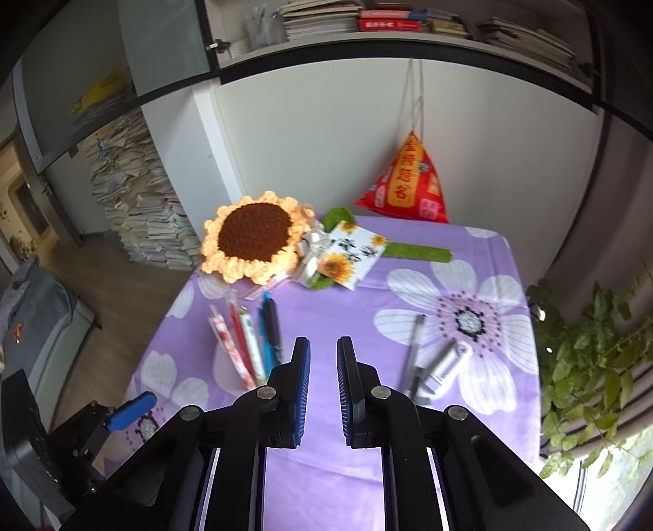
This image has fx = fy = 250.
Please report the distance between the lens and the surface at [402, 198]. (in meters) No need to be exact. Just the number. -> 0.49
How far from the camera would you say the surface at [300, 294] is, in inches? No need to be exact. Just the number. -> 15
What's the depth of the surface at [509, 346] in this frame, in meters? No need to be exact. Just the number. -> 0.27
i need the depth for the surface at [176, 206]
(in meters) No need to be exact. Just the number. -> 0.93
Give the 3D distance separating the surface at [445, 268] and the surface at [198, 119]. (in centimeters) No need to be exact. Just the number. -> 68
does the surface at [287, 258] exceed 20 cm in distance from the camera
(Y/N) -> Y.
